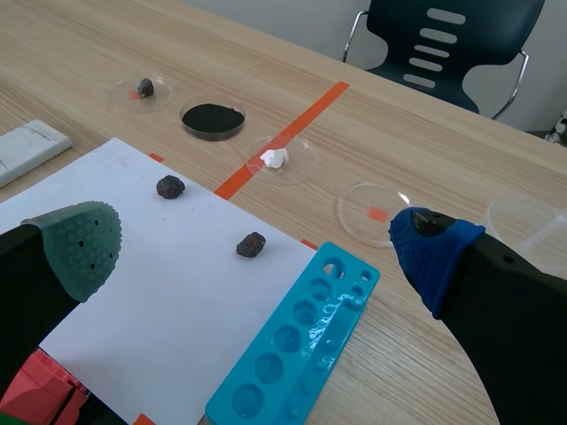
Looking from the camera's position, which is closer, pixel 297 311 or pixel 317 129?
pixel 297 311

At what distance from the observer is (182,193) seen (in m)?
0.39

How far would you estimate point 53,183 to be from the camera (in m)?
0.38

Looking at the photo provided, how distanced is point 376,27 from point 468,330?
3.963 ft

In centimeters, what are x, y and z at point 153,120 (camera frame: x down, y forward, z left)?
(-12.2, 47.0, 18.4)

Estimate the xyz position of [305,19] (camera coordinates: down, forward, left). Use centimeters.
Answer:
(-71.8, 128.8, -6.0)

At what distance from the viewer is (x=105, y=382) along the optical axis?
264 mm

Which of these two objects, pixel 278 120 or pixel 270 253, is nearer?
pixel 270 253

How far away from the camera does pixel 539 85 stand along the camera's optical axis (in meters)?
1.57

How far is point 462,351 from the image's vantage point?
307 millimetres

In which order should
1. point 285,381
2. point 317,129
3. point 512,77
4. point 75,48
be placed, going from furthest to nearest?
point 512,77
point 75,48
point 317,129
point 285,381

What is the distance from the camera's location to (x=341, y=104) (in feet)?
1.78

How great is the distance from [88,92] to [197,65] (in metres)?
0.17

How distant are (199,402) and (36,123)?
0.39m

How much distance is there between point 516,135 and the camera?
0.54 metres

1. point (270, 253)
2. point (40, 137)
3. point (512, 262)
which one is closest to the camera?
point (512, 262)

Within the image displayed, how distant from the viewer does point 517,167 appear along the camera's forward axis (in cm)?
48.5

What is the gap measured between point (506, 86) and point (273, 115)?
1517mm

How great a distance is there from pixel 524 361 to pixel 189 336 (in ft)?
0.89

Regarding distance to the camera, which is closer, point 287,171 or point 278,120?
point 287,171

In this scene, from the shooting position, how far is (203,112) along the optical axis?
1.608 feet

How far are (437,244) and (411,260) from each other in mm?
14

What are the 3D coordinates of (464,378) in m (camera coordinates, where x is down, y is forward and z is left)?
(0.144, 0.293, -0.150)
